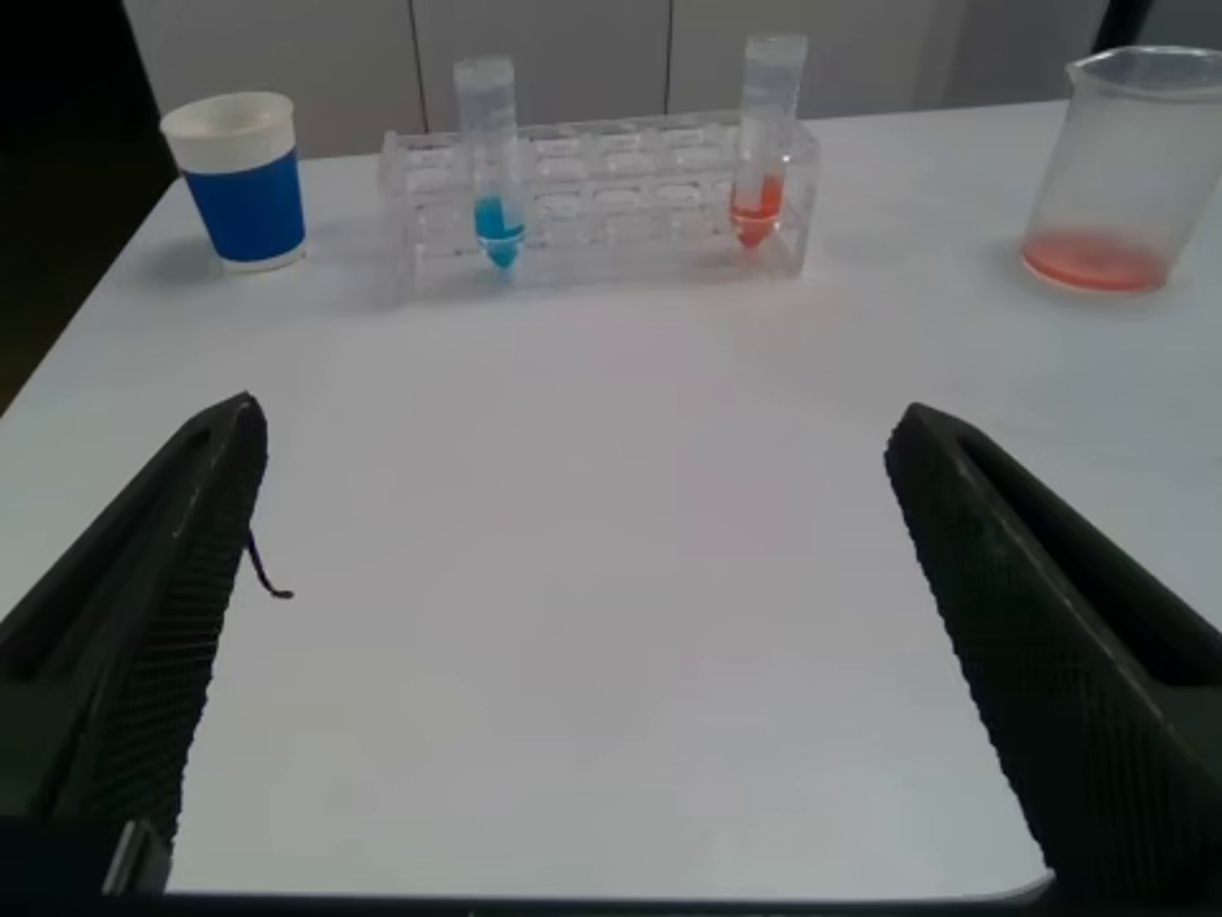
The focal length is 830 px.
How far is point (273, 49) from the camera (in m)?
1.219
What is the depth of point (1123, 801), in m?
0.072
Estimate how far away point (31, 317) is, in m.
2.093
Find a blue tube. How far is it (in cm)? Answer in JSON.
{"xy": [492, 187], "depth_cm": 45.6}
